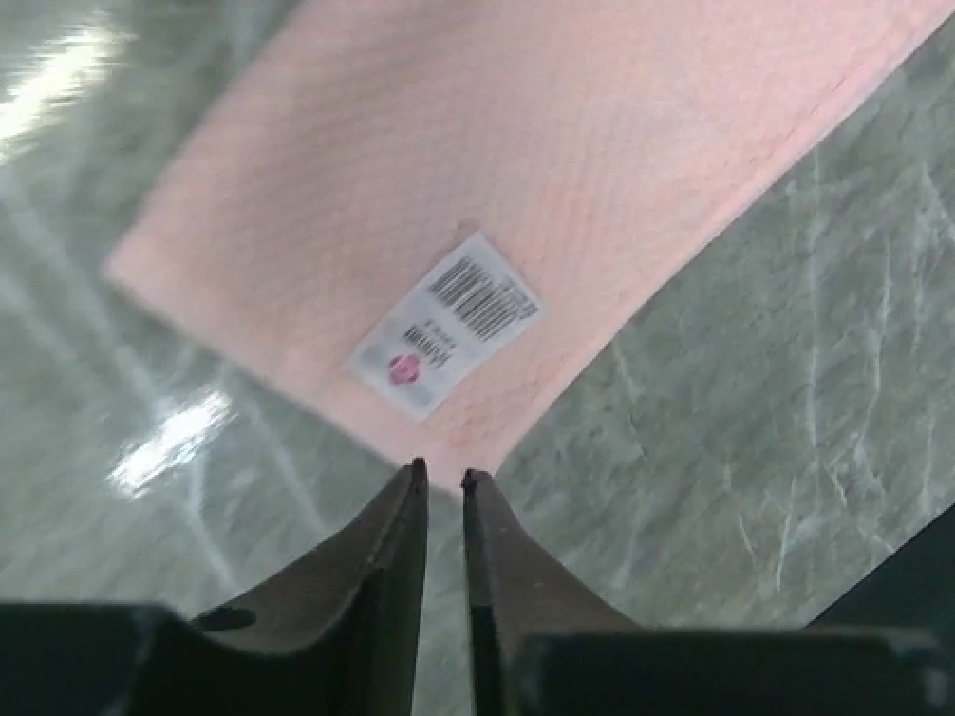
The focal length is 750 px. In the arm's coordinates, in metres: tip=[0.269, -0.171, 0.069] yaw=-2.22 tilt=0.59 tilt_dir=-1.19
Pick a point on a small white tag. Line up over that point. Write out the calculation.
Small white tag: pixel (469, 306)
Spot straight below the gripper: (381, 378)
Gap right in the image ≈ 0.025 m
Gap up in the image ≈ 0.018 m
Image right, in the arm's axes = (cos(yaw), sin(yaw)) = (cos(-2.22), sin(-2.22)) = (-0.605, -0.797)
Image up, in the arm's axes = (-sin(yaw), cos(yaw)) = (0.797, -0.605)
Move = gap right * image right + gap up * image up = 0.025 * (-0.605, -0.797) + 0.018 * (0.797, -0.605) = (-0.001, -0.031) m
New position = tip + move = (0.269, -0.171) + (-0.001, -0.031) = (0.268, -0.202) m
Length of the move = sqrt((-0.001)^2 + (-0.031)^2) = 0.031 m
Already lined up (within 0.02 m)? 0.031 >= 0.02, so no
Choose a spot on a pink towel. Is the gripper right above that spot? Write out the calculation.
Pink towel: pixel (496, 133)
Spot straight below the gripper: (381, 378)
Gap right in the image ≈ 0.031 m
Gap up in the image ≈ 0.064 m
Image right, in the arm's axes = (cos(yaw), sin(yaw)) = (cos(-2.22), sin(-2.22)) = (-0.605, -0.797)
Image up, in the arm's axes = (-sin(yaw), cos(yaw)) = (0.797, -0.605)
Move = gap right * image right + gap up * image up = 0.031 * (-0.605, -0.797) + 0.064 * (0.797, -0.605) = (0.032, -0.063) m
New position = tip + move = (0.269, -0.171) + (0.032, -0.063) = (0.301, -0.234) m
Length of the move = sqrt(0.032^2 + (-0.063)^2) = 0.071 m
Lined up (within 0.02 m)? 0.071 >= 0.02, so no
